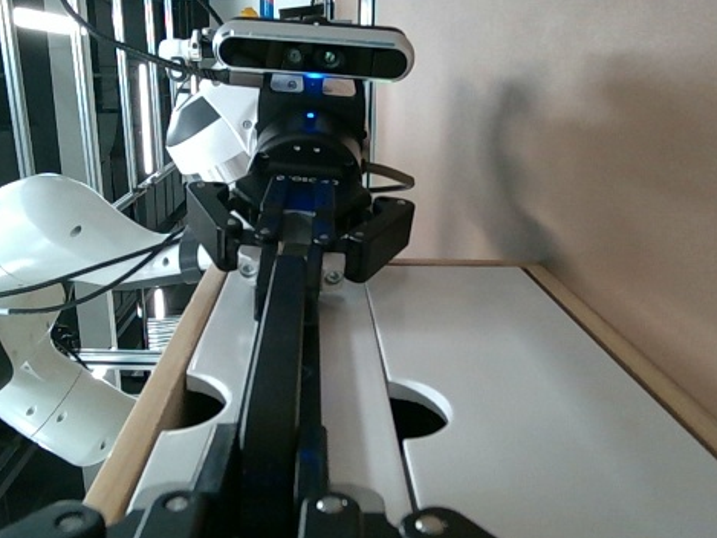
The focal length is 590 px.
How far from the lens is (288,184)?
293 mm

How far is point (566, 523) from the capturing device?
16.2cm

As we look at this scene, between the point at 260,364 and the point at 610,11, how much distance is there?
0.24 m

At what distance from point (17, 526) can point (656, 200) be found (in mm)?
248

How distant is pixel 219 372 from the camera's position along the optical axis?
0.23 meters

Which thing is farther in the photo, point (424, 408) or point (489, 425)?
point (424, 408)

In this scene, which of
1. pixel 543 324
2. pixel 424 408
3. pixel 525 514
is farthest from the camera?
pixel 543 324

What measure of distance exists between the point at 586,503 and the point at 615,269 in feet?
0.47

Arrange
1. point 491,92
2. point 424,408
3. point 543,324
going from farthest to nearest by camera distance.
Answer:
1. point 491,92
2. point 543,324
3. point 424,408

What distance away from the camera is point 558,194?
35.0 centimetres

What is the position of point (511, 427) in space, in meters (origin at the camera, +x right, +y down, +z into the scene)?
(0.051, 0.053, 0.204)

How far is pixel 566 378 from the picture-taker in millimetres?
237

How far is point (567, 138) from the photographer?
33.6 cm

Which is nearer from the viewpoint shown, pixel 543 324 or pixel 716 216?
pixel 716 216

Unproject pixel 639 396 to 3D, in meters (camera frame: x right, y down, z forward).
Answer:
(0.103, 0.047, 0.227)

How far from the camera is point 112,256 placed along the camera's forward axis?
486 mm

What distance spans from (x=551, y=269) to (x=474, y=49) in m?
0.25

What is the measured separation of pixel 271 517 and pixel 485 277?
238 millimetres

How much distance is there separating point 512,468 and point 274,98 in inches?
8.87

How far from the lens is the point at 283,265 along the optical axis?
0.22m

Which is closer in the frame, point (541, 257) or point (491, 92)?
point (541, 257)

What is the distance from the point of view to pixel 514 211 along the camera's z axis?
0.43 m

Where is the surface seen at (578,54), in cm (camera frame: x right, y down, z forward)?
(11.8, -11.5, 32.1)
